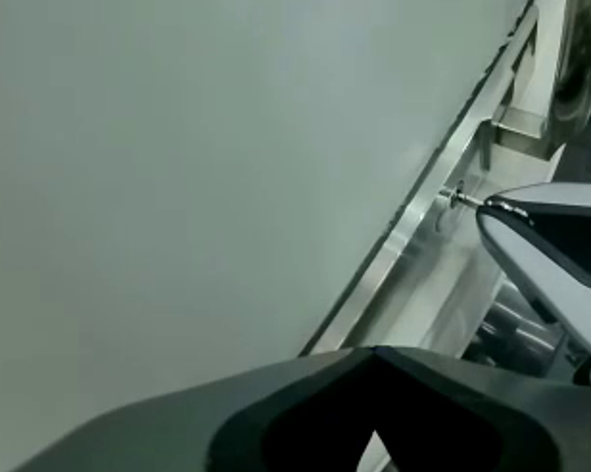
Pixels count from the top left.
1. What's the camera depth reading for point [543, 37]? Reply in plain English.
About 0.203 meters from the camera.
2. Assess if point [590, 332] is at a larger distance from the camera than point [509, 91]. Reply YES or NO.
NO
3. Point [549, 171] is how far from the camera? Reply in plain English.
0.243 meters or so.
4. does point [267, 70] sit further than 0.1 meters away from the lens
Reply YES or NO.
NO
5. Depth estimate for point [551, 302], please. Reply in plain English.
I'd say 0.107 meters.
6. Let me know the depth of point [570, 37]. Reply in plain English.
The camera is 0.074 meters from point [570, 37].
